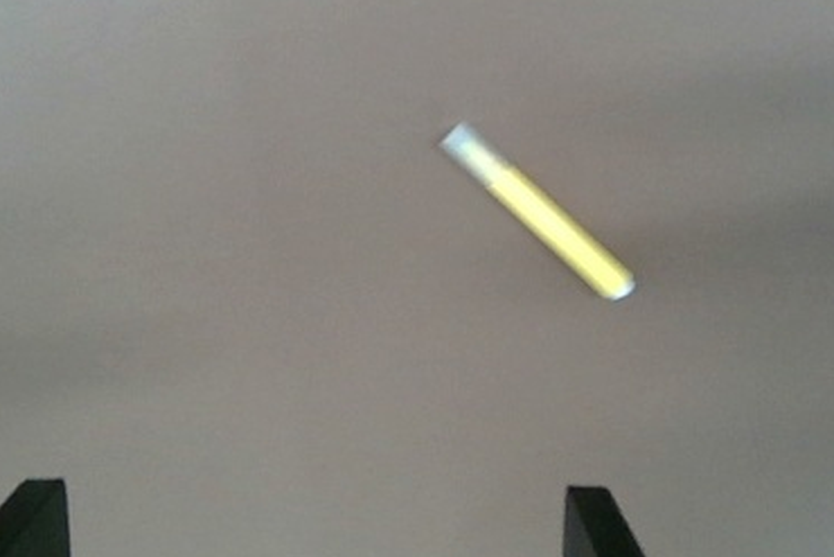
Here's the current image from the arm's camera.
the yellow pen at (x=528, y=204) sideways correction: right: 4 in
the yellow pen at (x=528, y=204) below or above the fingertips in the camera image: above
